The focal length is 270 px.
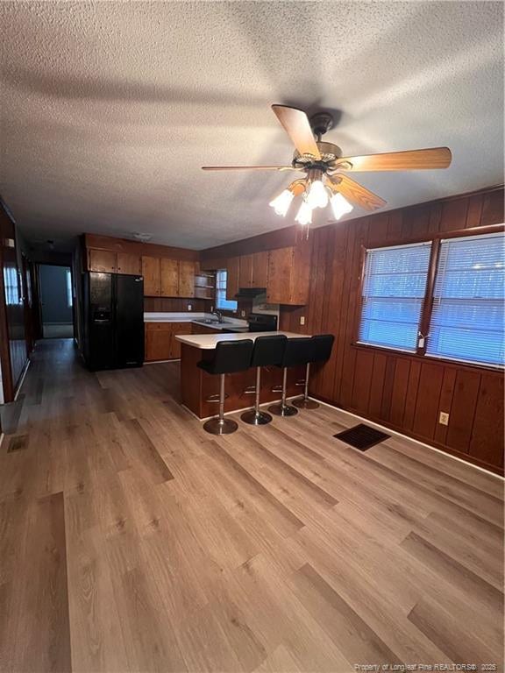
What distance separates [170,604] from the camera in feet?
4.24

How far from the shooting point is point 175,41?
44.1 inches

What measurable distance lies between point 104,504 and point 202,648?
3.65 feet

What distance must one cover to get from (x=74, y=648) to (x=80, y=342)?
21.0ft

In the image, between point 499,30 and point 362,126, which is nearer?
point 499,30

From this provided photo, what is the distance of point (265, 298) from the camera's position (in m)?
4.51

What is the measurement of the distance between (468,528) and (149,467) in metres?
2.38

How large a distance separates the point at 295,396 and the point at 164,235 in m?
3.55

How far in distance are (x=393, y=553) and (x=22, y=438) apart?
10.6 feet

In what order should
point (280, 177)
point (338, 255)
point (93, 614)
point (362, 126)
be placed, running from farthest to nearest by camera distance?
1. point (338, 255)
2. point (280, 177)
3. point (362, 126)
4. point (93, 614)

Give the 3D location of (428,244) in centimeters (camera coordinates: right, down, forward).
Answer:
(180, -94, 279)

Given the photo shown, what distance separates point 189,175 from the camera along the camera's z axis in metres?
2.36

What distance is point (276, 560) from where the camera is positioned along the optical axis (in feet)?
5.04

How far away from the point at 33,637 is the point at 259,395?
267 centimetres

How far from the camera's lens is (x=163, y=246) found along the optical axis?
19.1ft

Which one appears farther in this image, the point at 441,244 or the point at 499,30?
the point at 441,244

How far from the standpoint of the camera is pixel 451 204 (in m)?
2.60

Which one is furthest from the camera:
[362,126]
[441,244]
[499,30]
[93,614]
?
[441,244]

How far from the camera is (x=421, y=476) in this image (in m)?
2.36

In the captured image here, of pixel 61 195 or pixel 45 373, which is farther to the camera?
pixel 45 373

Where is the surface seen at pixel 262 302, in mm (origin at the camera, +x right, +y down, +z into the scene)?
(170, -569, 4582)

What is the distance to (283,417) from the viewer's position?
3.37m

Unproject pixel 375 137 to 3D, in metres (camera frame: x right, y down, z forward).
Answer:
(0.78, -1.26, 1.72)
